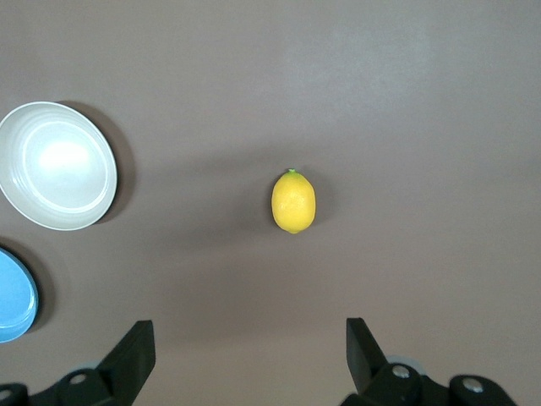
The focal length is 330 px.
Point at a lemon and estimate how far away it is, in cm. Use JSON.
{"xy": [293, 202], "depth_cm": 43.9}
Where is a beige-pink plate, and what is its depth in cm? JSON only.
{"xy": [56, 166], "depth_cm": 51.0}
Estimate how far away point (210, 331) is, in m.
0.574
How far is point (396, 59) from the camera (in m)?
0.436
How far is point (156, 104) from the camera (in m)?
0.478
